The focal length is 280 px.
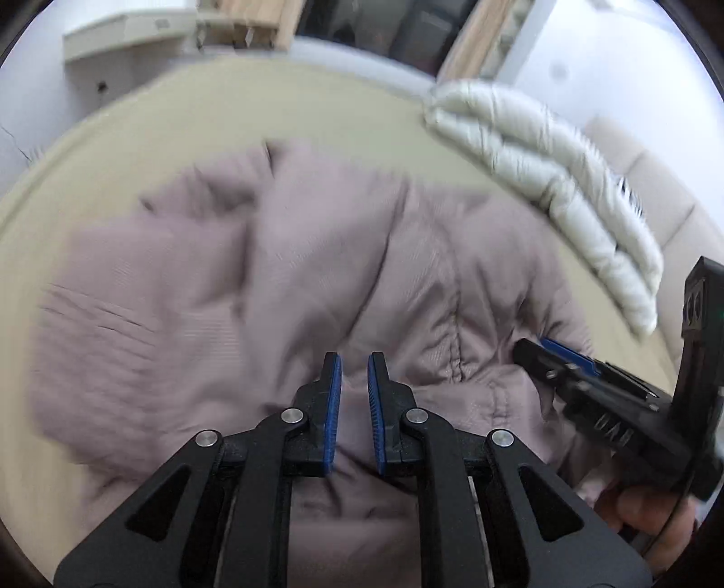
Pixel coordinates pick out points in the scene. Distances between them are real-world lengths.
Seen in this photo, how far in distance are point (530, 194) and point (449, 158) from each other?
0.271 metres

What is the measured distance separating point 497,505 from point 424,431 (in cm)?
2.9

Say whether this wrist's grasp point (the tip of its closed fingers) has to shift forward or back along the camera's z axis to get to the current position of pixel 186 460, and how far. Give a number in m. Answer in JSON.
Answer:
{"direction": "back", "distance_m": 0.079}

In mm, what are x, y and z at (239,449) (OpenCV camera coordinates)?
(-32, 42, 62)

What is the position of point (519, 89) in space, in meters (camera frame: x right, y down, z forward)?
(1.383, -1.733, 1.589)

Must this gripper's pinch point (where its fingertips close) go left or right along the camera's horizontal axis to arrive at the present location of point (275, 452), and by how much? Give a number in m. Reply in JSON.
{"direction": "left", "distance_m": 0.020}

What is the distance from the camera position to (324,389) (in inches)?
3.47

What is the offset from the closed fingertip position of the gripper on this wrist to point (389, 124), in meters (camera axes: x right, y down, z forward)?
(0.090, -0.488, 0.514)

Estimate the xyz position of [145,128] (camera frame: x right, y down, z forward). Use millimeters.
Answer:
(-359, -282, 309)

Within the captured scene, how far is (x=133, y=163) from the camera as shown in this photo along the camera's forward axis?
0.802 ft

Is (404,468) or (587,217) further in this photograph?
(587,217)

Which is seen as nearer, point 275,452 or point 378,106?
point 275,452

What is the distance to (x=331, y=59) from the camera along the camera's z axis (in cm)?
191.4

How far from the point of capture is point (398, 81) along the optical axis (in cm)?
212.7

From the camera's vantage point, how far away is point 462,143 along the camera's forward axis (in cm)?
74.1

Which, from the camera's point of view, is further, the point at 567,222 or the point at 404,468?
the point at 567,222

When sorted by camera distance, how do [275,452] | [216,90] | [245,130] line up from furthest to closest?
[216,90] → [245,130] → [275,452]

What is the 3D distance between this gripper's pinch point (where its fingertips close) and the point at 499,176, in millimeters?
814

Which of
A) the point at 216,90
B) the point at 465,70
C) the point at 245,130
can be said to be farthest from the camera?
the point at 465,70

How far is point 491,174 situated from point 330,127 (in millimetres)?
496

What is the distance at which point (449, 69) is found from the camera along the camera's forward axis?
2051mm

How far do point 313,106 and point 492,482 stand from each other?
0.732 m

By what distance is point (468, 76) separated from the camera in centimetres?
201.3

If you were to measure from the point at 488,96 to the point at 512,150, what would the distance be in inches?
7.68

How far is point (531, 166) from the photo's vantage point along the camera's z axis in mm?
628

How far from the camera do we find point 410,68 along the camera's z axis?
2.085 metres

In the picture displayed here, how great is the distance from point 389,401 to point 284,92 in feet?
2.610
